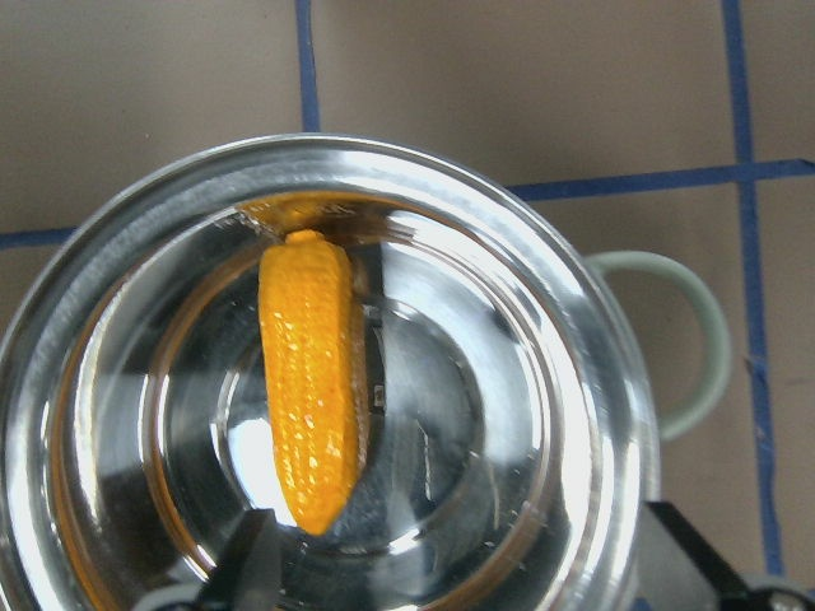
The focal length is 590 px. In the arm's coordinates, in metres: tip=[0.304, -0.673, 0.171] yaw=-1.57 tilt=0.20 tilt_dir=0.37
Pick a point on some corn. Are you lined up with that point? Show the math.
Corn: pixel (303, 287)
Where the gripper would land: (455, 446)
Error right in the image ≈ -0.063 m
Error up in the image ≈ 0.075 m
Image right, in the arm's axes = (cos(yaw), sin(yaw)) = (cos(-1.57), sin(-1.57)) = (0.001, -1.000)
Image up, in the arm's axes = (-sin(yaw), cos(yaw)) = (1.000, 0.001)
Move = error right × image right + error up × image up = -0.063 × (0.001, -1.000) + 0.075 × (1.000, 0.001) = (0.075, 0.063) m
Target = tip + move = (0.304, -0.673) + (0.075, 0.063) = (0.379, -0.610) m
Length of the move = √(0.075² + 0.063²) = 0.098 m
Lined up (within 0.02 m)? 0.098 ≥ 0.02, so no
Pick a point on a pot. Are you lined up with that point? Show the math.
Pot: pixel (513, 463)
Where the gripper would land: (455, 446)
Error right in the image ≈ 0.027 m
Error up in the image ≈ -0.007 m
Image right, in the arm's axes = (cos(yaw), sin(yaw)) = (cos(-1.57), sin(-1.57)) = (0.001, -1.000)
Image up, in the arm's axes = (-sin(yaw), cos(yaw)) = (1.000, 0.001)
Move = error right × image right + error up × image up = 0.027 × (0.001, -1.000) + (-0.007) × (1.000, 0.001) = (-0.007, -0.027) m
Target = tip + move = (0.304, -0.673) + (-0.007, -0.027) = (0.297, -0.700) m
Length of the move = √((-0.007)² + (-0.027)²) = 0.028 m
Lined up (within 0.02 m)? 0.028 ≥ 0.02, so no
